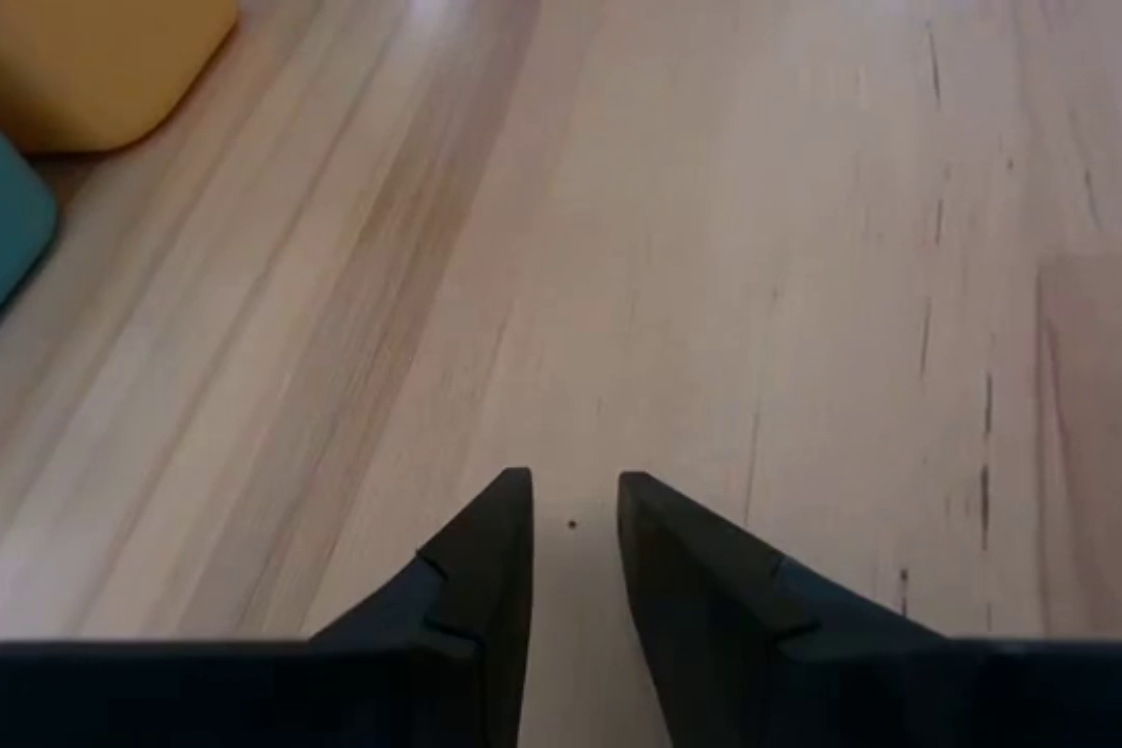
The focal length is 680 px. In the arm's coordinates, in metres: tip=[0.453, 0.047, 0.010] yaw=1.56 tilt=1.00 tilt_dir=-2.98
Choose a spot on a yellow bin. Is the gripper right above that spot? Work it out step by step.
Yellow bin: at (79, 69)
Where the gripper would land: (580, 513)
Error right in the picture ~ -0.135 m
Error up in the picture ~ 0.142 m
Picture right, in the arm's axes = (cos(yaw), sin(yaw)) = (cos(1.56), sin(1.56)) = (0.011, 1.000)
Picture up, in the arm's axes = (-sin(yaw), cos(yaw)) = (-1.000, 0.011)
Move = error right * picture right + error up * picture up = -0.135 * (0.011, 1.000) + 0.142 * (-1.000, 0.011) = (-0.143, -0.133) m
Target = tip + move = (0.453, 0.047) + (-0.143, -0.133) = (0.310, -0.086) m
Length of the move = sqrt((-0.143)**2 + (-0.133)**2) = 0.195 m
Lined up (within 0.02 m)? 0.195 >= 0.02, so no
